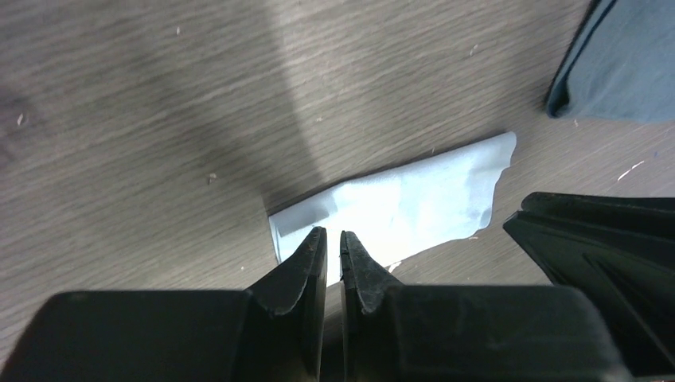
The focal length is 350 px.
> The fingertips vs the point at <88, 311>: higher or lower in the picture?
higher
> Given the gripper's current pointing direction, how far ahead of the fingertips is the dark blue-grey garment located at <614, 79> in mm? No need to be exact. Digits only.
91
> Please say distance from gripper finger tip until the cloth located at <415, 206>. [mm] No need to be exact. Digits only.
58
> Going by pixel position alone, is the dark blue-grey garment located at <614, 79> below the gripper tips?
no
